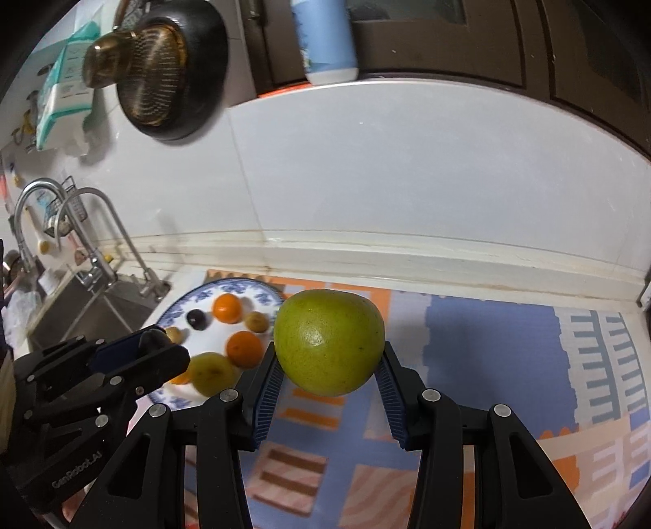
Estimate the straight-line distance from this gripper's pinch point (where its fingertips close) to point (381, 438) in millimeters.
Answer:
124

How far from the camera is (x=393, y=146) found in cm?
23.1

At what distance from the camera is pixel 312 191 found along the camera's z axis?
0.970 ft

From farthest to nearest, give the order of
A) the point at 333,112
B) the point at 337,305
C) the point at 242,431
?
the point at 333,112, the point at 337,305, the point at 242,431

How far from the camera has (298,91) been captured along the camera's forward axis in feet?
0.69

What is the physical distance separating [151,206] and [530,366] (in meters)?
0.64

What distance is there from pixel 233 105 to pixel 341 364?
1.046 feet

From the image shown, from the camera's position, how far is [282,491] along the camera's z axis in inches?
6.08

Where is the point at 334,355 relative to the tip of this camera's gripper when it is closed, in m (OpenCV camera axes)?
(0.001, -0.009, -0.040)

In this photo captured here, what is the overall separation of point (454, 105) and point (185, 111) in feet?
0.99

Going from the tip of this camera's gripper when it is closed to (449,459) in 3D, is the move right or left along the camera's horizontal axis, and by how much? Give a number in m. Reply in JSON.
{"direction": "right", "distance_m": 0.031}

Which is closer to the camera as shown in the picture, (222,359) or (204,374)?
(204,374)

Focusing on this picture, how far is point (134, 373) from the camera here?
0.298 feet

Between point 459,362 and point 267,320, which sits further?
point 267,320

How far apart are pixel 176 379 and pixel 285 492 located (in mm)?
168

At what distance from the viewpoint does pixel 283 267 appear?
1.237 feet

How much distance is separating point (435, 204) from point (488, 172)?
0.250ft

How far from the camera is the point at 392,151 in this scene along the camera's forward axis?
23.5 centimetres

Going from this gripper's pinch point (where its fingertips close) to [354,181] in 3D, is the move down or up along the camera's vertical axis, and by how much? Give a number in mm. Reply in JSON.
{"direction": "up", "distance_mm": 150}

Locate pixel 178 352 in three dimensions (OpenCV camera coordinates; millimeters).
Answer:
(-88, 42, 124)

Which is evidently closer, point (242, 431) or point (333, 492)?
point (242, 431)

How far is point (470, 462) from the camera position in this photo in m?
0.15

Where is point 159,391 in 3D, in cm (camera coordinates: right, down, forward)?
(-20.1, 13.1, 22.5)

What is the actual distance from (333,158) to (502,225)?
0.22 meters

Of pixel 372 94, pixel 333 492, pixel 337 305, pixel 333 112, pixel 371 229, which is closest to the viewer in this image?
pixel 337 305

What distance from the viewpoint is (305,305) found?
98mm

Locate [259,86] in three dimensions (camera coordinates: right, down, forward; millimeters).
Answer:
(-97, -270, 263)
